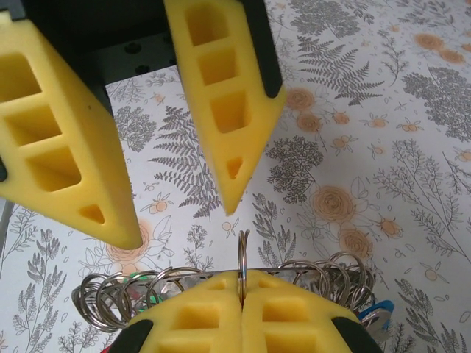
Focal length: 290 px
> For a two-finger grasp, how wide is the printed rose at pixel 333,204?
Approximately 39 mm
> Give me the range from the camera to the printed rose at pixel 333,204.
Approximately 277 mm
